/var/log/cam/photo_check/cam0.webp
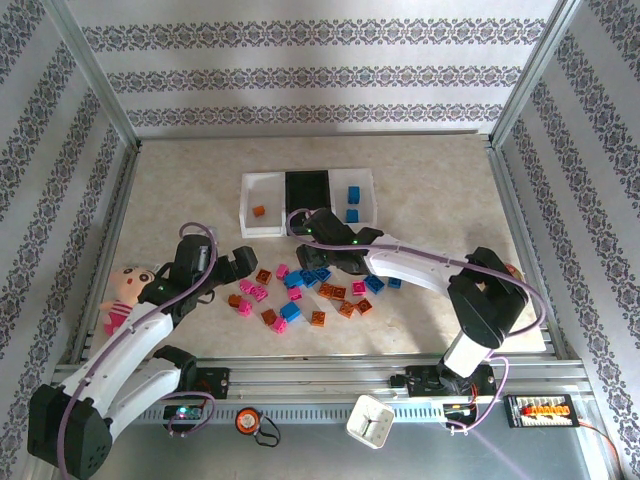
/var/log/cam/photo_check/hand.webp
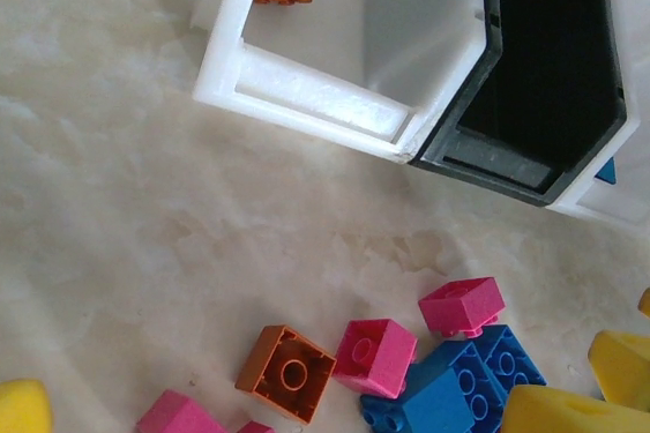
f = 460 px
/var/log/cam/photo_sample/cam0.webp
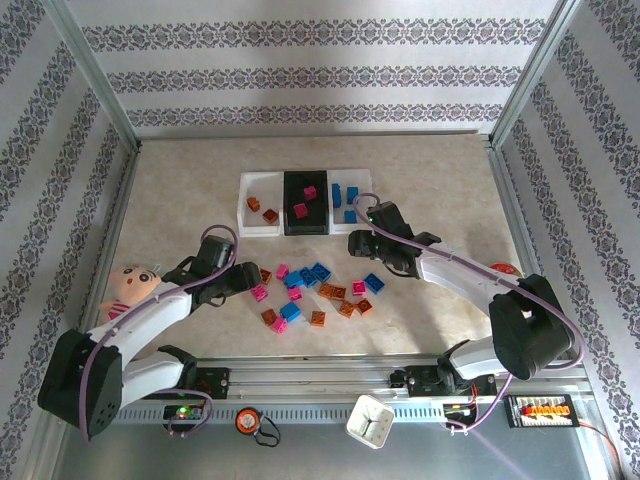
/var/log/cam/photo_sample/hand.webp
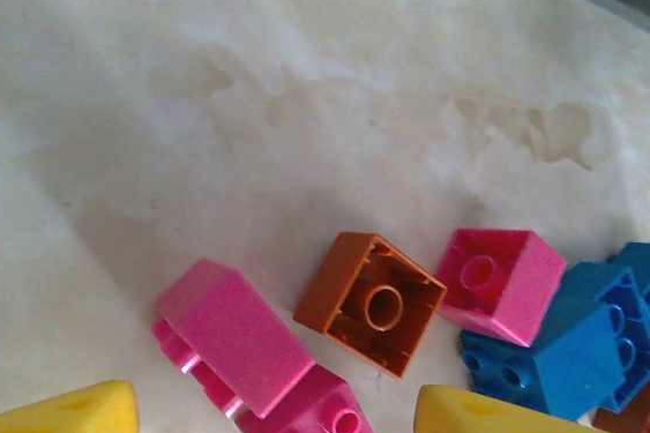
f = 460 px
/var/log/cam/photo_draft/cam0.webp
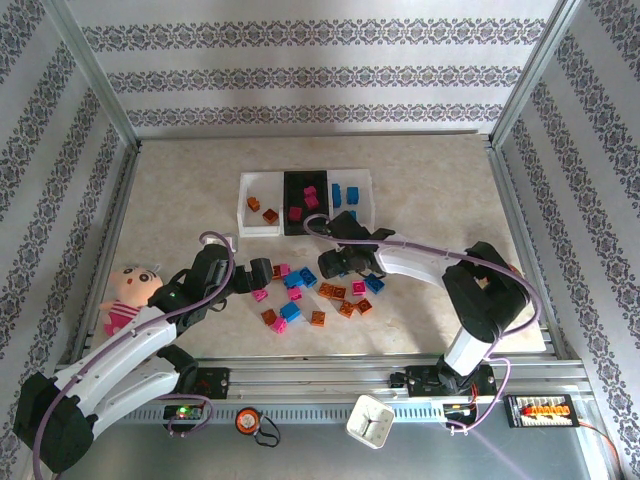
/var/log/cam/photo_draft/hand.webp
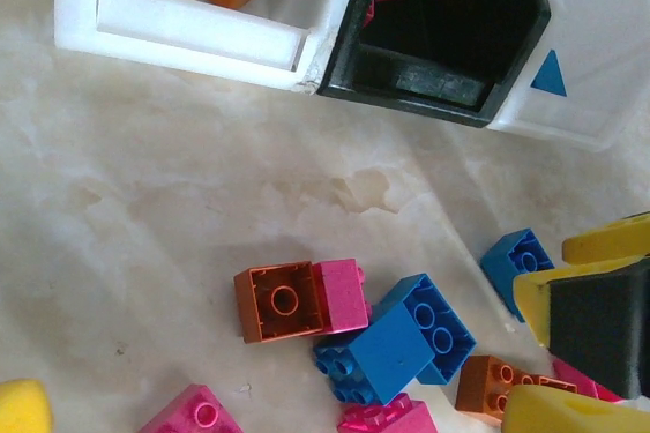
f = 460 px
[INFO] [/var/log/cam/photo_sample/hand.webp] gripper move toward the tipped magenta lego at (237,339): 9 millimeters to the left; 7 millimeters up; 14 millimeters forward
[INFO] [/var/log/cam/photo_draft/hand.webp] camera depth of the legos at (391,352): 204 millimeters
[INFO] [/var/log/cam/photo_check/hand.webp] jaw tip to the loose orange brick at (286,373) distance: 112 millimeters
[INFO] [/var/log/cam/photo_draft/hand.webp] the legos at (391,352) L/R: right
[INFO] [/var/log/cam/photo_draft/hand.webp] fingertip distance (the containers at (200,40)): 166 millimeters
